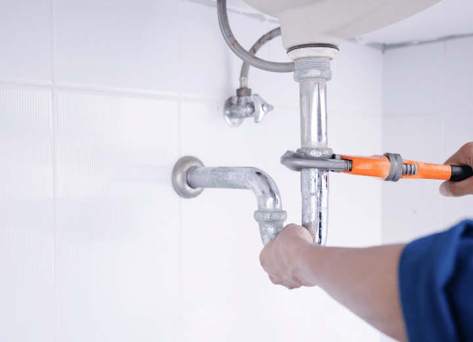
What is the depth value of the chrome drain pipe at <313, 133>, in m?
About 0.796 m
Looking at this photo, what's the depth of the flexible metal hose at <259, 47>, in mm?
About 947 mm
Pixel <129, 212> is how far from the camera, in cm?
About 87.5 cm
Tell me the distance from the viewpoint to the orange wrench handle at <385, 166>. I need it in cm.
About 79.0 cm
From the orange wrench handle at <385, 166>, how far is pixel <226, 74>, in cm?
About 29.7 cm
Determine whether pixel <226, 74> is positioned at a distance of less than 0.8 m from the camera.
No
